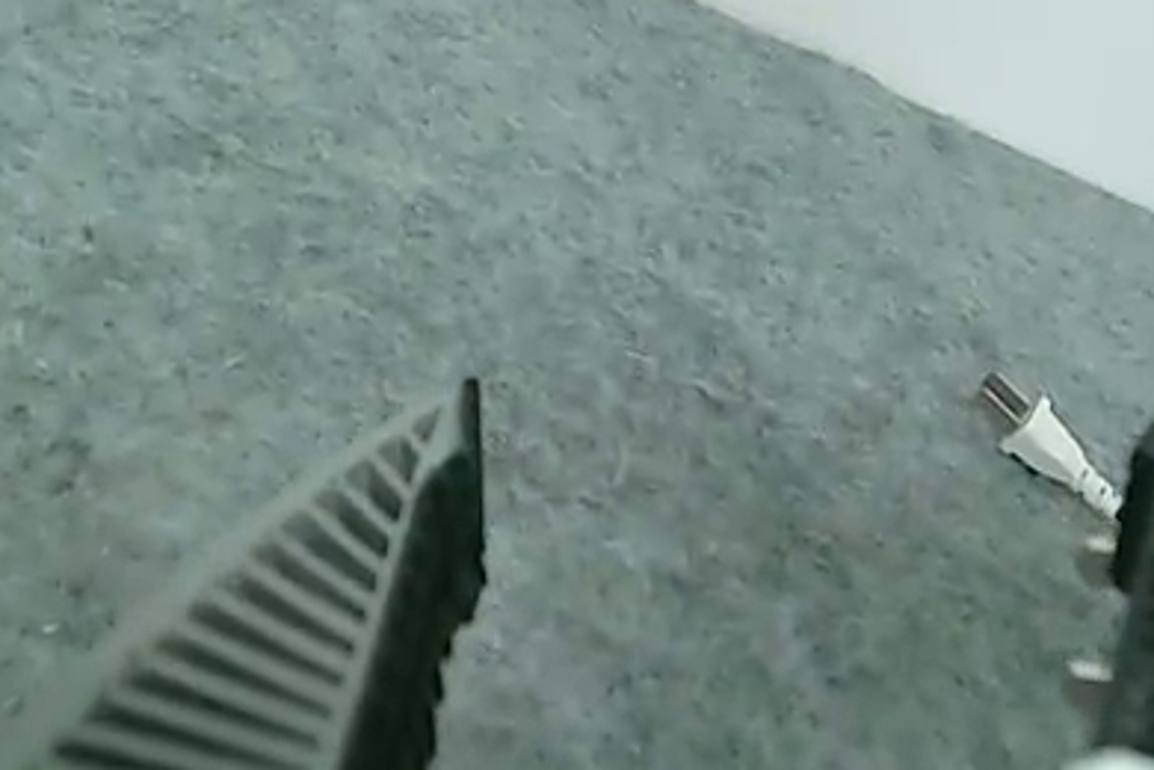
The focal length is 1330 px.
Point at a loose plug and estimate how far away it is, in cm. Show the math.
Position in the image: (1040, 439)
Opposite edges: (989, 374), (1086, 505)
Size in pixels = √((1086 - 989)² + (505 - 374)²) = 163 px
True size ≈ 4.9 cm
Depth = focal length · true size / size in pixels = 1330 · 4.9 / 163 = 40.0 cm
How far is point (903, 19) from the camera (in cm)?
54.2
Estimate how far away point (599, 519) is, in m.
0.29
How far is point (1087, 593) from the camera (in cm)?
37.2
